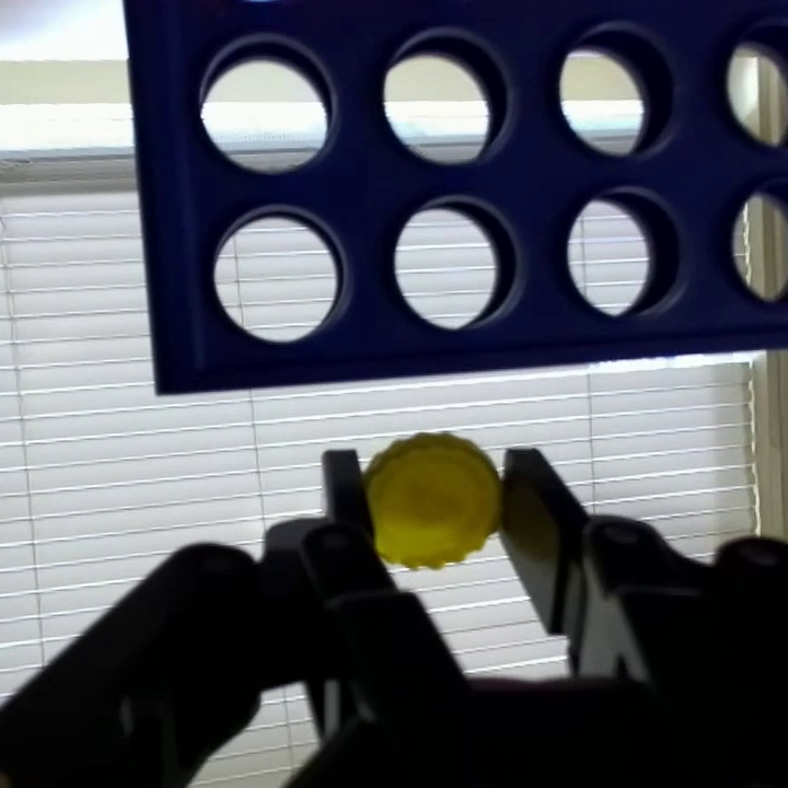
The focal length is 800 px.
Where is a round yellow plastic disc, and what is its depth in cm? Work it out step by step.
Location: (430, 477)
Edges: (422, 433), (447, 562)
Apparent size = √((447 − 422)² + (562 − 433)²) = 131 px
Actual size ≈ 2.8 cm
Depth = focal length × actual size / apparent size = 800 × 2.8 / 131 = 17.1 cm
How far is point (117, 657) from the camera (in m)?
0.10
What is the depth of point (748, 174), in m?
0.16
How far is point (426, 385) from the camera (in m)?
0.72
